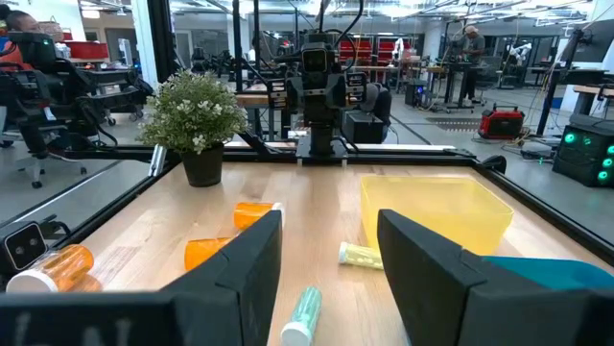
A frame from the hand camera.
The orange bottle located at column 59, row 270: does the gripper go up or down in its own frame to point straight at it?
down
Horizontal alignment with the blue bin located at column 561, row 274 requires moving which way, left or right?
right
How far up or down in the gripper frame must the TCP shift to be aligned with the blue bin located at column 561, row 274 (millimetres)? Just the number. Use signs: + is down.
145
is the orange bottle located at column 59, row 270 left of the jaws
Yes
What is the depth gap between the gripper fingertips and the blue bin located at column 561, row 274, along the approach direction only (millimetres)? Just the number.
154
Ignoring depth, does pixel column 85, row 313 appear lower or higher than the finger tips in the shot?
Lower
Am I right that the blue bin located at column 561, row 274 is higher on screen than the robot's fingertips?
No
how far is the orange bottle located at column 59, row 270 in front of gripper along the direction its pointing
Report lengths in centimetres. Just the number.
16.8
